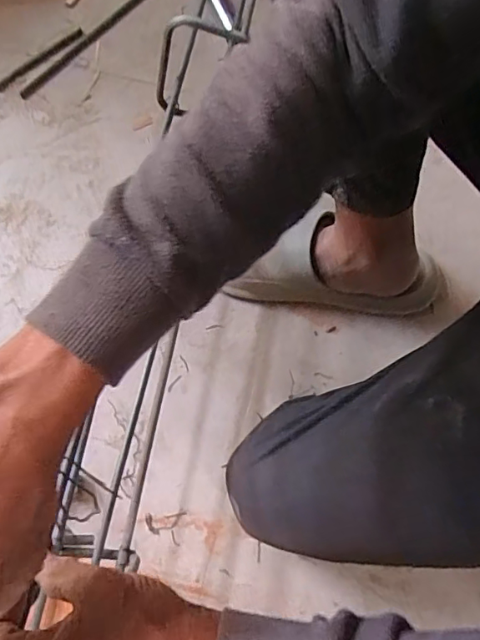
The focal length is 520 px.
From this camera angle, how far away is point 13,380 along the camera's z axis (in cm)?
22.2

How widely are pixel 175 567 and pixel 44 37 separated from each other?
684mm

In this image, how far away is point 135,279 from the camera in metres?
0.232

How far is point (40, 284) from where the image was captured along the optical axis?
572 millimetres

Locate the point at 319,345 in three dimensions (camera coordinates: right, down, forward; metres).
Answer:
(0.088, 0.031, 0.611)

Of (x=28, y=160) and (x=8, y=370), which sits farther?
(x=28, y=160)

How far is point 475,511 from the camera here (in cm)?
38.0

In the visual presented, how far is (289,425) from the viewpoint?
46.7cm

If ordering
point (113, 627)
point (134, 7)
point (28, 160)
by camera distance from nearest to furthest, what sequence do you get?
1. point (113, 627)
2. point (28, 160)
3. point (134, 7)

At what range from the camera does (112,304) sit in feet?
0.755

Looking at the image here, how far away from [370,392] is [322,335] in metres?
0.202

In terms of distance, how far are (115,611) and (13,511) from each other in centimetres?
9.8

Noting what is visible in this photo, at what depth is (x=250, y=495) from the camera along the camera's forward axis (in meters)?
0.463

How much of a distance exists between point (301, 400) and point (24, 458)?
322mm

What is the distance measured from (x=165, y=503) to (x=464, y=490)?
0.973ft

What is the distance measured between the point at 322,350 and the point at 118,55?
0.468 metres

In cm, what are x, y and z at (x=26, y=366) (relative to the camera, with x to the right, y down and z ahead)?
(-9.8, 2.2, 22.5)

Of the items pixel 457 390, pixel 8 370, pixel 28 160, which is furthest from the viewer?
pixel 28 160

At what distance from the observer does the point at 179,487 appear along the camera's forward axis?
54.5 centimetres

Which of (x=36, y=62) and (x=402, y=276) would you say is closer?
(x=402, y=276)

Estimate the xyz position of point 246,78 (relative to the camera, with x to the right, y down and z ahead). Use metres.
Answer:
(0.001, -0.109, 0.242)

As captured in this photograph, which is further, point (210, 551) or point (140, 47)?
point (140, 47)

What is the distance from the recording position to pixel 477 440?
37.5 cm
